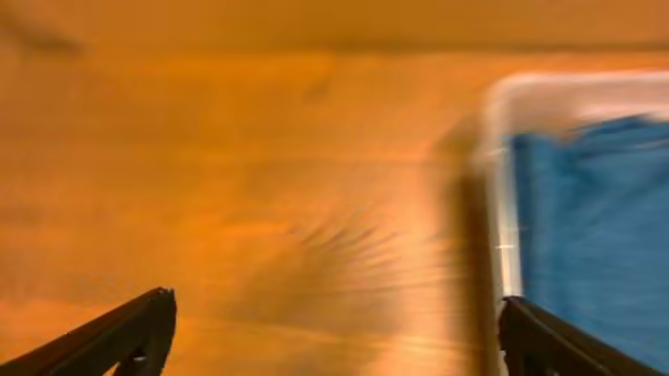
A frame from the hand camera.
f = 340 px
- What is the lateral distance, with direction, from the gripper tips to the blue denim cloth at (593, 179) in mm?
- Best guess: 226 mm to the right.
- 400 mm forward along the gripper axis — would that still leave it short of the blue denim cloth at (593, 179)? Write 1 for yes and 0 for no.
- 0
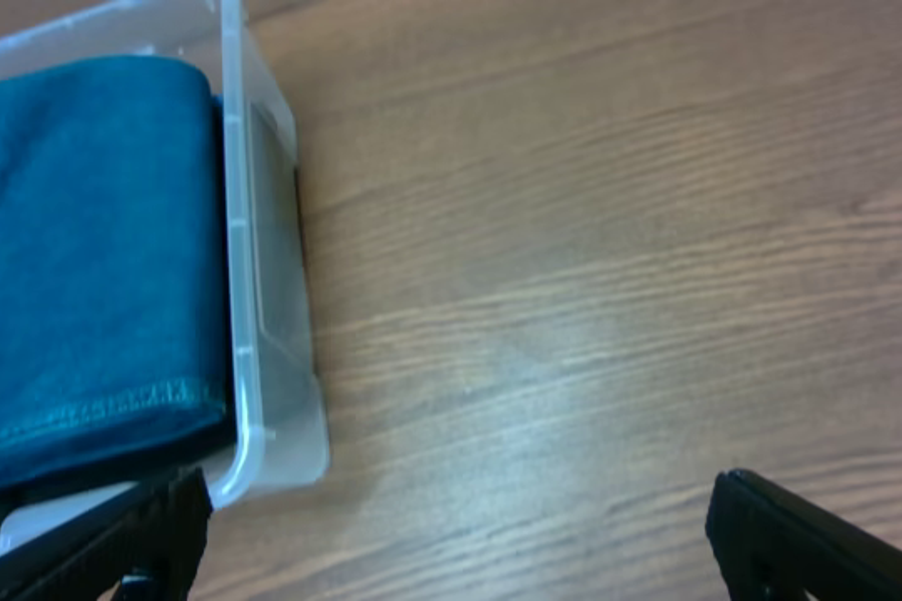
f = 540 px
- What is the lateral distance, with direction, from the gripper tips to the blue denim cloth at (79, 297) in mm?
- Best guess: 231 mm to the left.
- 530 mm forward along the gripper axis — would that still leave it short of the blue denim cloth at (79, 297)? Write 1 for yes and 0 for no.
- 0
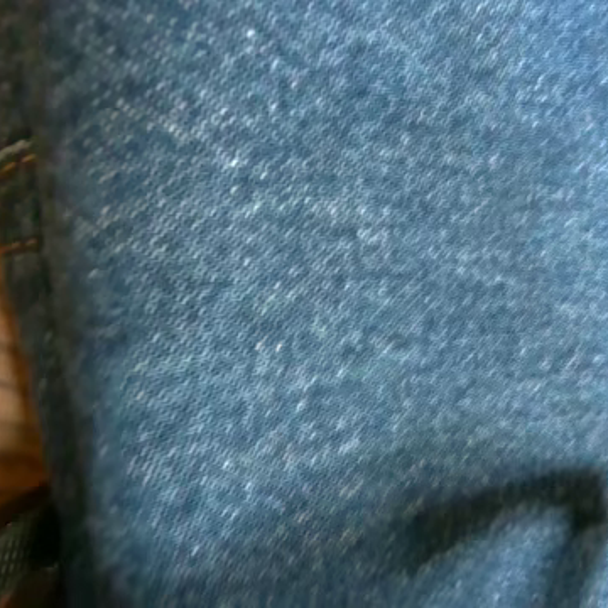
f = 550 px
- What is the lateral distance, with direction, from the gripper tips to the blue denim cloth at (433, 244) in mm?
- Best guess: 11 mm to the right.
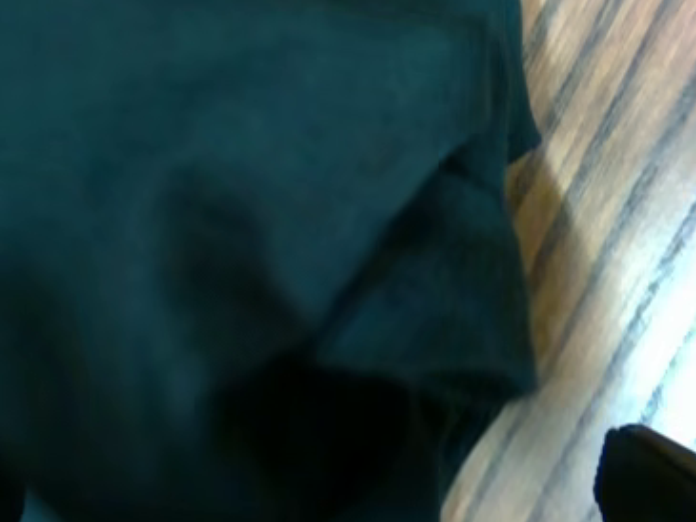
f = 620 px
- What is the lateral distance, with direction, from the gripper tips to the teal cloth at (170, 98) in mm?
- Best guess: 28 mm to the left.
